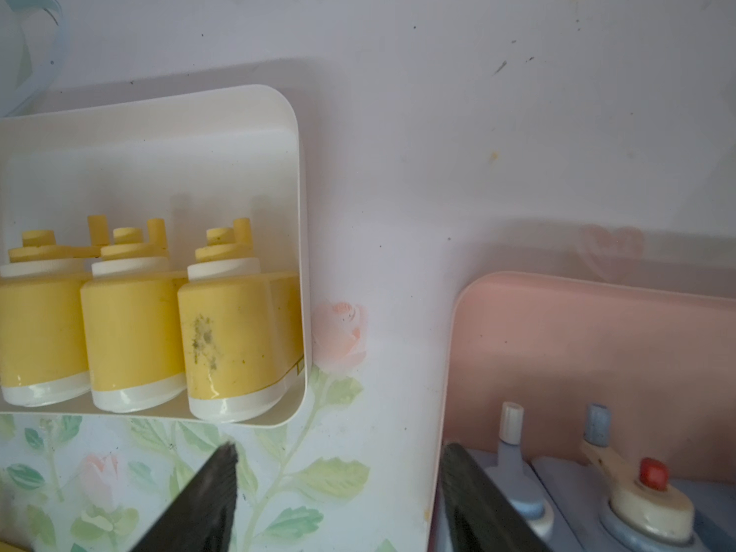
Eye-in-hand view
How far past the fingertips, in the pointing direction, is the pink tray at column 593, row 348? 9.9 cm
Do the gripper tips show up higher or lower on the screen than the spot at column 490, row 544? higher
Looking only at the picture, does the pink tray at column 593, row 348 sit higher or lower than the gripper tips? higher
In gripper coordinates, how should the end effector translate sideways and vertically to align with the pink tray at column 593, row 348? 15.3 cm right and 4.4 cm down
